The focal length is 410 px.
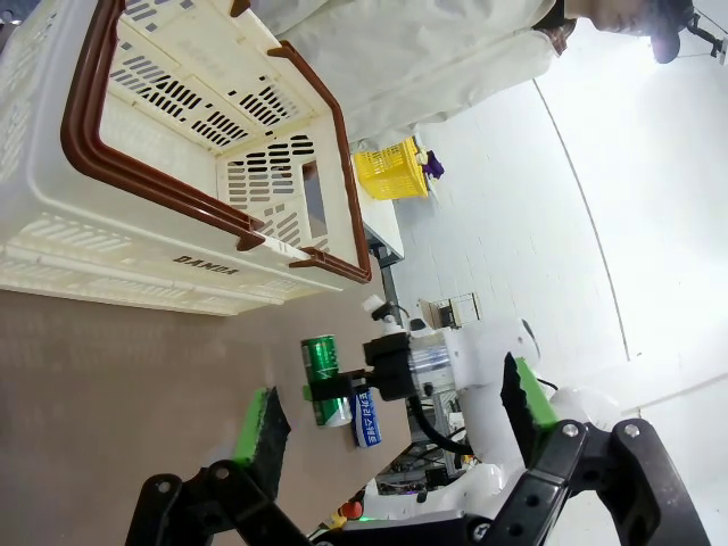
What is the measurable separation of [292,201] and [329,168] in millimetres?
64

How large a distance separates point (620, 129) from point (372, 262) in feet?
15.386

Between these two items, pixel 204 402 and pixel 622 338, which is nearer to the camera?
pixel 204 402

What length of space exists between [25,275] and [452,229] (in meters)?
4.968

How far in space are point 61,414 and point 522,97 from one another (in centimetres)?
560.7

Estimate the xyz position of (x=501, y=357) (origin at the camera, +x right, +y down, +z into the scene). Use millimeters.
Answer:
(186, 105, 535)

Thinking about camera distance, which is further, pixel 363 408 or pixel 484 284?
pixel 484 284

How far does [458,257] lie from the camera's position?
4906 mm

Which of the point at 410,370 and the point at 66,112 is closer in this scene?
the point at 66,112

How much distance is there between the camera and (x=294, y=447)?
0.592 metres

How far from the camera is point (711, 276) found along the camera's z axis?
362.4cm

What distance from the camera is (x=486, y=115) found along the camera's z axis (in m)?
4.906

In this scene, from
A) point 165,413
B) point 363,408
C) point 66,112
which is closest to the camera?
point 66,112

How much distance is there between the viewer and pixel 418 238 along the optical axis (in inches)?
202.34

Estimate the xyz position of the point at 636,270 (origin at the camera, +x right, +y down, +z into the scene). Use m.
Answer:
(3.130, -0.119, 4.031)

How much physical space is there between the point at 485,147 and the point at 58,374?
17.233 ft

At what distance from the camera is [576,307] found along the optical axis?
428.0cm

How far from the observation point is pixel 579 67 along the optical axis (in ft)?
14.569

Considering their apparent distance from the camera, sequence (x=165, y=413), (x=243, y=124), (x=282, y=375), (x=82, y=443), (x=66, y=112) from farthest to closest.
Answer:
(x=282, y=375)
(x=243, y=124)
(x=165, y=413)
(x=82, y=443)
(x=66, y=112)

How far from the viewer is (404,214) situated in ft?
17.222

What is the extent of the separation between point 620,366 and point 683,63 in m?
4.193

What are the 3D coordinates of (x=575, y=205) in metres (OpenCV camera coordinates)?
(2.489, -0.890, 4.391)

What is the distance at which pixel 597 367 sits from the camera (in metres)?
4.092
